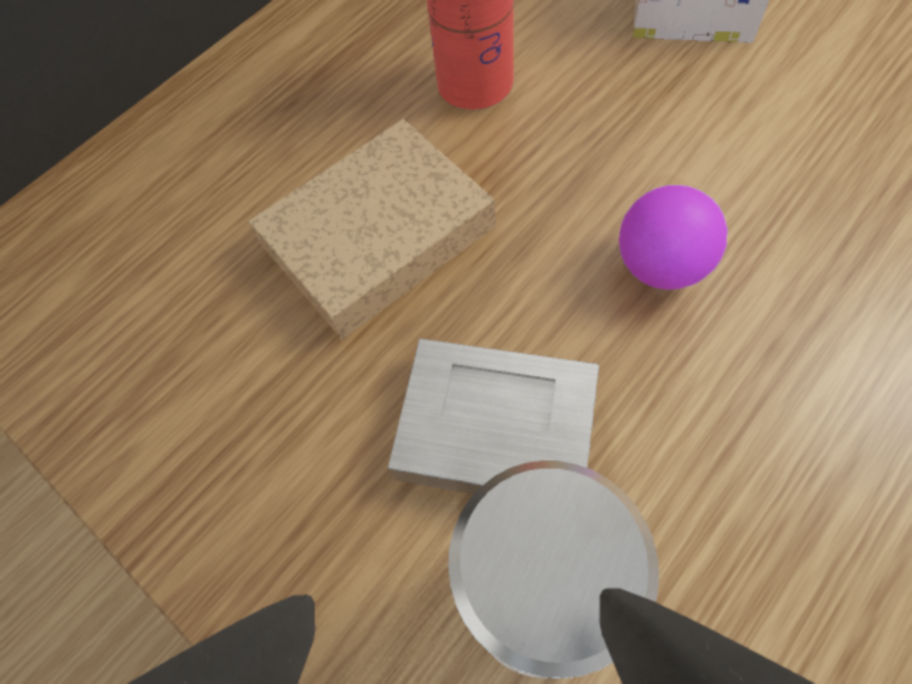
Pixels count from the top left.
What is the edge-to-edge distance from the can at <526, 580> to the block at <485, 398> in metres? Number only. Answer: 0.011
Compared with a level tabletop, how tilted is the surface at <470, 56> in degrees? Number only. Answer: 90
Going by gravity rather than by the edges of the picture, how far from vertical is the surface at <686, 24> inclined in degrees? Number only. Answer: 0
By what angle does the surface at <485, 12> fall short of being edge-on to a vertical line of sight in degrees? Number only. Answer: 0
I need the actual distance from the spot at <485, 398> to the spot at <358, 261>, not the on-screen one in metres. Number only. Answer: 0.108
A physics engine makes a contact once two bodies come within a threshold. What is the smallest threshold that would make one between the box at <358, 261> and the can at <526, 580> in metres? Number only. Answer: 0.144
